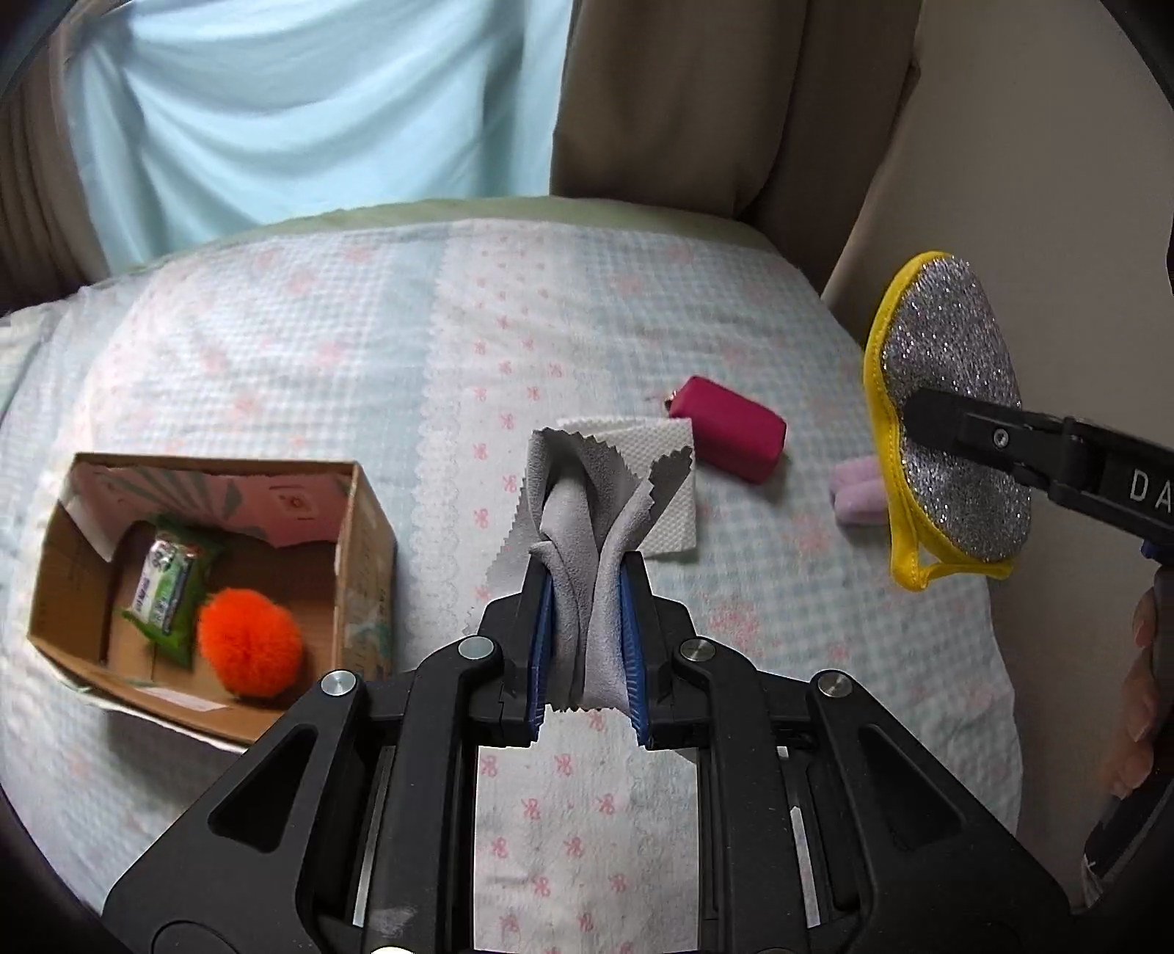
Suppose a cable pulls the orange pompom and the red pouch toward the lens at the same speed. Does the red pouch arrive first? no
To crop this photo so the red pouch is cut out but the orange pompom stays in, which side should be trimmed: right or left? right
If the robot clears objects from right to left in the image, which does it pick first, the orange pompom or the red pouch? the red pouch
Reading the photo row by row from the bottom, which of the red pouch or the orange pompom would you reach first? the orange pompom
